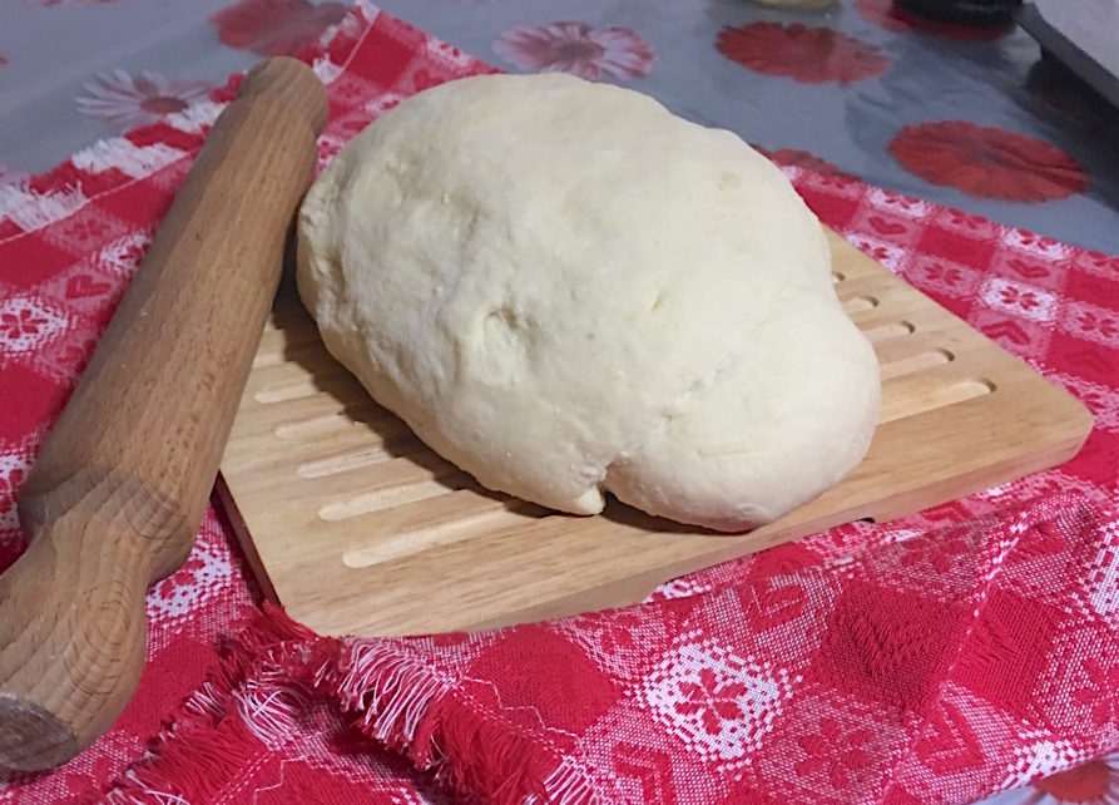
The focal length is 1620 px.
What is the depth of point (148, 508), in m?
0.566
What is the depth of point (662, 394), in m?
0.587
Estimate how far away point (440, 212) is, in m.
0.632
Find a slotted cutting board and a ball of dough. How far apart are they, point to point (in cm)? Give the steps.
Slotted cutting board: pixel (533, 559), depth ≈ 60.4 cm
Ball of dough: pixel (588, 300), depth ≈ 59.3 cm
Difference in the image plane ≈ 9.8 cm
Depth difference = 60.4 - 59.3 = 1.1 cm
Distance = √(difference in the image plane² + depth difference²) = √(9.8² + 1.1²) = 9.9 cm
